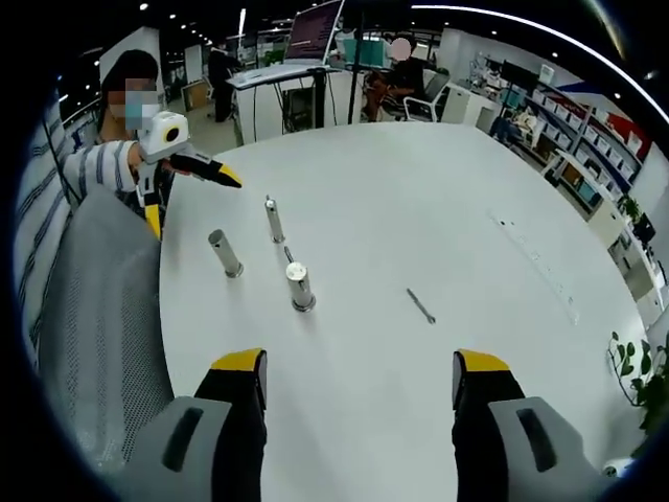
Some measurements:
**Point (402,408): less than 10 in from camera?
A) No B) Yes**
B)

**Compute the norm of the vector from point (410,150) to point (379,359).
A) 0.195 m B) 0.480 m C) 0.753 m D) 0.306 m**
B)

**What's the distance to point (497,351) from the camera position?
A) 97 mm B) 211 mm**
B)

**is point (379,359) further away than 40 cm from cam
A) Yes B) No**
B)

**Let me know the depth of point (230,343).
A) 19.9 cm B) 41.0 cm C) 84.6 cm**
A)

